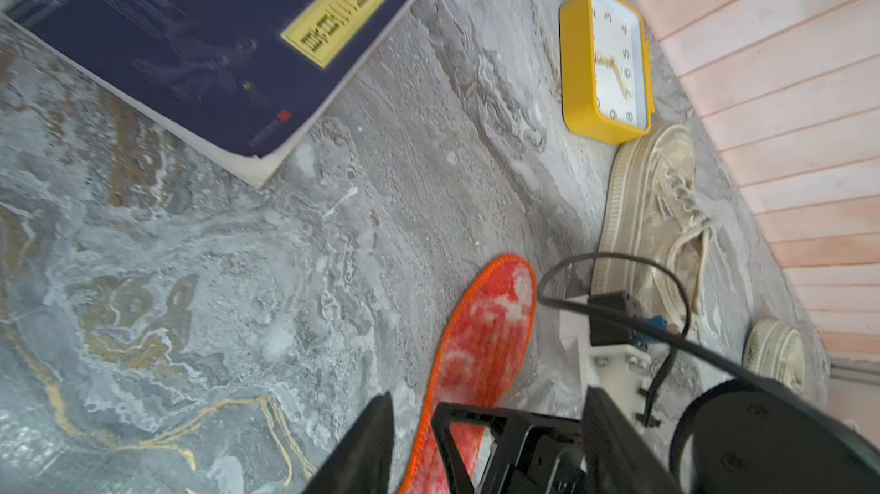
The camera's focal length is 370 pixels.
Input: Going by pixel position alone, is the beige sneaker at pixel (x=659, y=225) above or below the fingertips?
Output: above
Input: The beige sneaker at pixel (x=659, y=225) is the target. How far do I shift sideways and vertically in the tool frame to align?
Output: 0.165 meters right, 0.099 meters down
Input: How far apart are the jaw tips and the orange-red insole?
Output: ~0.208 meters
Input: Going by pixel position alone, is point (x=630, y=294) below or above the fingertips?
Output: above
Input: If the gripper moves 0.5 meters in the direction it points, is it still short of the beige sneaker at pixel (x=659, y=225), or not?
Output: no
